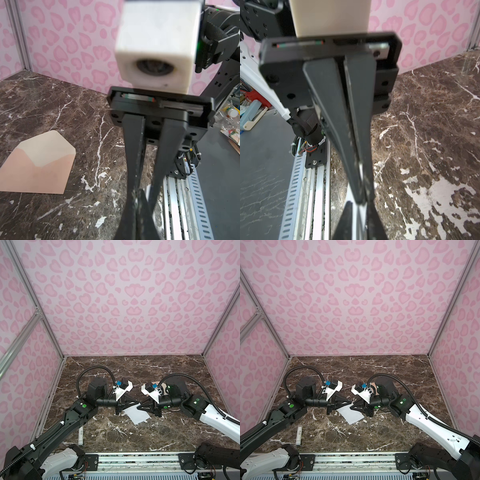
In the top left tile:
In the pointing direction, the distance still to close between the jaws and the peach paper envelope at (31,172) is 7.6 inches.
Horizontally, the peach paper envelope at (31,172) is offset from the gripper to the left.
